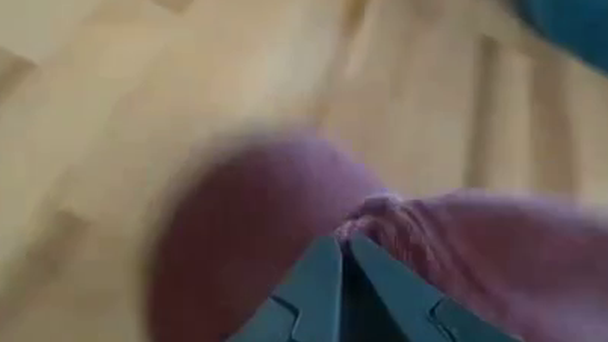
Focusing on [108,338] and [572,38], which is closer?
[108,338]

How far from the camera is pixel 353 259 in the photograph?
0.294 ft

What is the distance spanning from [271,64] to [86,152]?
0.359ft

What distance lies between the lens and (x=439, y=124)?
295mm

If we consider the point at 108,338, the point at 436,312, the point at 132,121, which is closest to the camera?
the point at 436,312

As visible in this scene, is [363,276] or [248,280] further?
[248,280]

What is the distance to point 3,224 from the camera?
0.18m

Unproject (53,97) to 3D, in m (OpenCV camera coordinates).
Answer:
(-0.108, -0.031, 0.209)

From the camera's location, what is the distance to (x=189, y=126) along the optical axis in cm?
22.8

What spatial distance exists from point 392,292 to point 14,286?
0.15m

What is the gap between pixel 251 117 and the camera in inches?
9.61

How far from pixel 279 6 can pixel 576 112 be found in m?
0.23

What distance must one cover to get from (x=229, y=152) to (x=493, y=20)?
0.26 metres

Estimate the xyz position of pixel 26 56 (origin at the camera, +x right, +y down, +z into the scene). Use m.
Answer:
(-0.122, -0.050, 0.214)

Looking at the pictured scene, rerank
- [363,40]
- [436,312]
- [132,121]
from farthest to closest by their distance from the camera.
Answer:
[363,40], [132,121], [436,312]

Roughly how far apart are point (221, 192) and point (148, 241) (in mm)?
38

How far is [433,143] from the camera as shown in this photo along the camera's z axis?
285mm

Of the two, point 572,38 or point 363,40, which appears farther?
point 572,38

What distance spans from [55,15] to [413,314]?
0.23 metres

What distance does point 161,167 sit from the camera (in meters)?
0.21

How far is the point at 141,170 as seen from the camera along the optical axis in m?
0.21

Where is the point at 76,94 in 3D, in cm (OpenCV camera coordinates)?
(-10.0, -3.4, 21.4)

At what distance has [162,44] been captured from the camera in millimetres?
246
